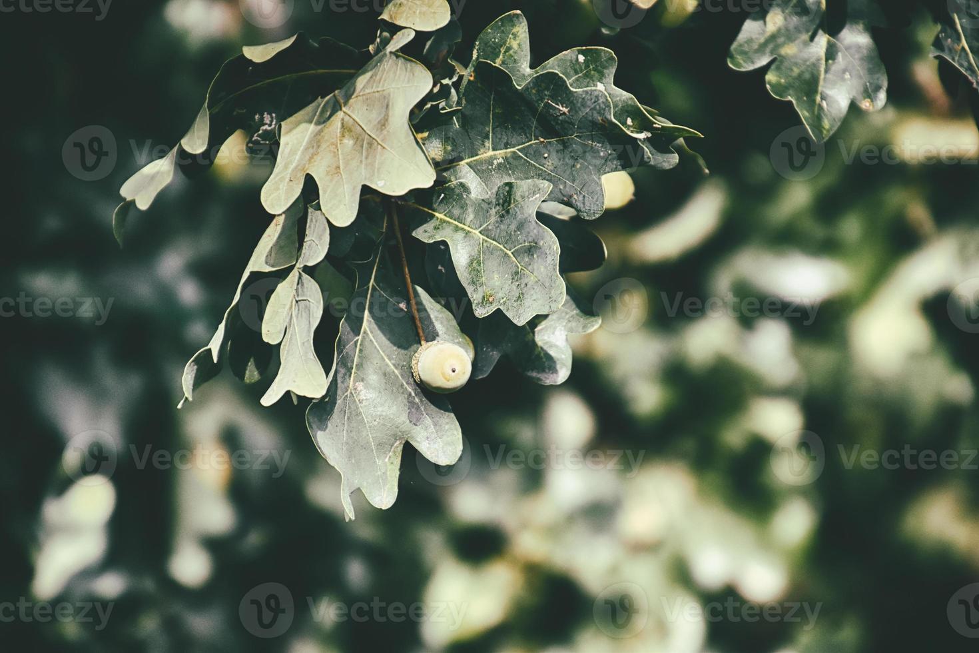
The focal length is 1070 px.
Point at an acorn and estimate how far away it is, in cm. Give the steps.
Position in the image: (441, 366)
Endpoints: (411, 362), (472, 370)
Span in pixels = sqrt((472 - 411)^2 + (370 - 362)^2) = 62 px
Real span ≈ 1.7 cm
Distance = focal length * real span / span in pixels = 1070 * 1.7 / 62 = 29.3 cm
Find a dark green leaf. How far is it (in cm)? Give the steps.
Position in the image: (535, 138)
Endpoints: (433, 132), (646, 156)
Span in pixels = sqrt((646 - 433)^2 + (156 - 132)^2) = 214 px
Real span ≈ 5.8 cm
Distance = focal length * real span / span in pixels = 1070 * 5.8 / 214 = 29.0 cm
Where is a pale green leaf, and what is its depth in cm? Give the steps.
Position in the image: (383, 388)
Endpoints: (375, 505), (379, 243)
Span in pixels = sqrt((379 - 375)^2 + (505 - 243)^2) = 262 px
Real span ≈ 7.4 cm
Distance = focal length * real span / span in pixels = 1070 * 7.4 / 262 = 30.2 cm
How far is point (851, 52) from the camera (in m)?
0.331
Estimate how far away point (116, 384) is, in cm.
40.9
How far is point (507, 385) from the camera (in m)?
0.399
